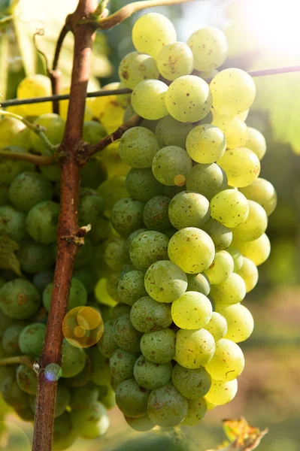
Prompt: gripper aperture needed for the green grape located at [232, 92]?
Response: 0.6 inches

Prompt: Check the length of the grape bunch located at [183, 229].
A) 10.7 inches
B) 5.2 inches
C) 22.0 inches
D) 2.5 inches
Response: B

Prompt: Can you measure the grape bunch located at [183, 229] to the green grape located at [232, 92]?
A) 8.6 inches
B) 2.0 inches
C) 4.2 inches
D) 17.7 inches
Response: B

Prompt: The grape bunch located at [183, 229] — how wide is it in reality?
A) 3.9 inches
B) 2.1 inches
C) 7.3 inches
D) 13.7 inches
Response: B

